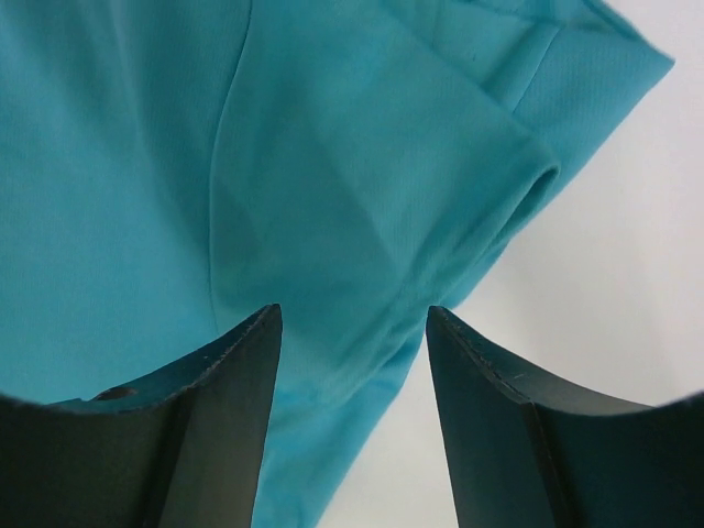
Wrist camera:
depth to pixel column 600, row 387	25 centimeters
pixel column 58, row 127 distance from lens	16 centimeters
sensor-to-pixel column 452, row 51 distance	16 centimeters
pixel column 191, row 251 range from camera	18 centimeters
